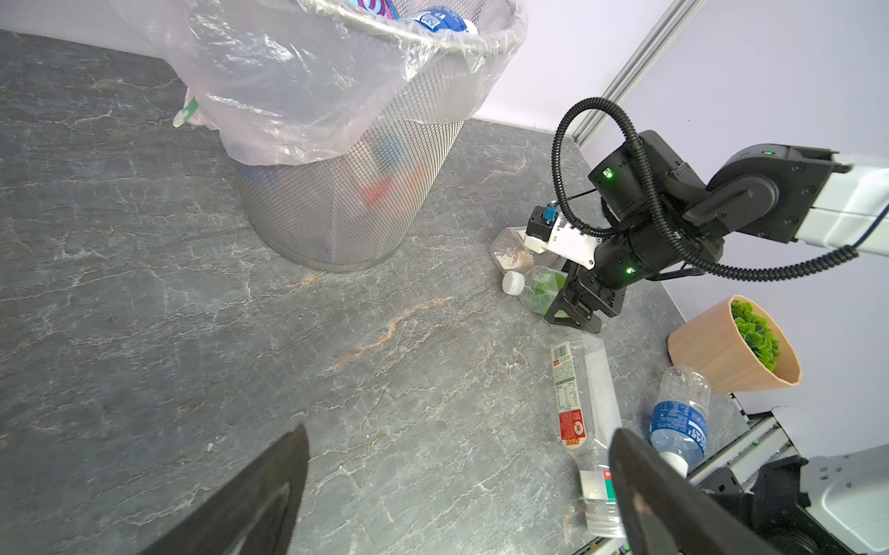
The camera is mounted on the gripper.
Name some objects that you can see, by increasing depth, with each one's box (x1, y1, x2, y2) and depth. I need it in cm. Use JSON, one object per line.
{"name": "clear plastic bag", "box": [110, 0, 527, 166], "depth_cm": 18.3}
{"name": "metal mesh trash bin", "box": [237, 49, 467, 271], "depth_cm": 30.2}
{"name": "clear plastic bottle", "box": [551, 336, 626, 537], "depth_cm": 36.4}
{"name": "clear plastic bottle", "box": [650, 367, 710, 477], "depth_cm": 41.1}
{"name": "green plant", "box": [731, 300, 780, 372], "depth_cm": 46.9}
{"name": "orange plant pot", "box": [668, 295, 801, 394], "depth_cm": 48.8}

